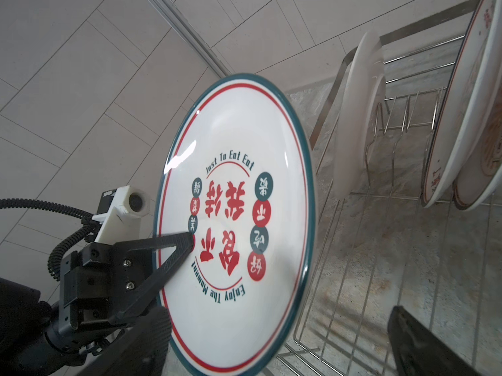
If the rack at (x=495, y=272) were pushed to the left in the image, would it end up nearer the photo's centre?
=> yes
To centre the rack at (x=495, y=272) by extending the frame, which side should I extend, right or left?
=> right
